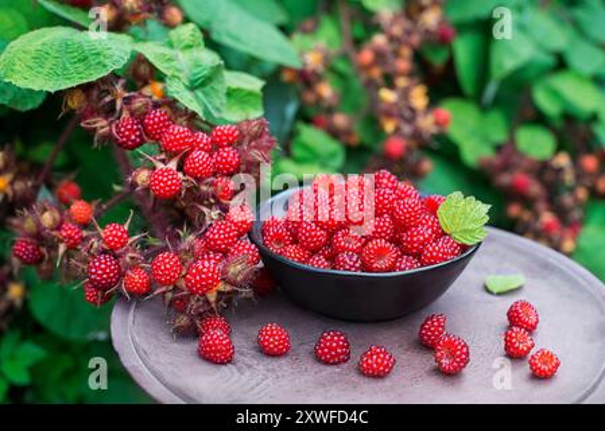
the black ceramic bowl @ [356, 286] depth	61 cm
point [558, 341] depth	64 cm
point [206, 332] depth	62 cm
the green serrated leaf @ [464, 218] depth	63 cm
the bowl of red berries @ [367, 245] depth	62 cm
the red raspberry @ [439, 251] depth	62 cm
